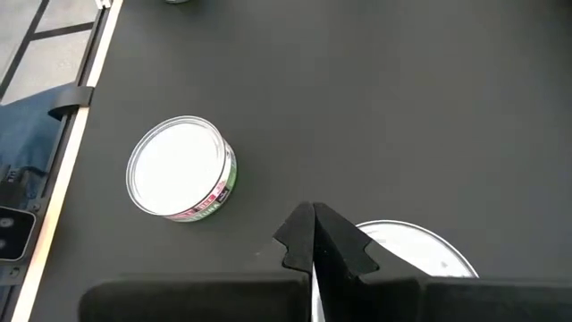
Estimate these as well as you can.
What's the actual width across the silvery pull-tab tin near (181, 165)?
8 centimetres.

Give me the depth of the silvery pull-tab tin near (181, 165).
23 centimetres.

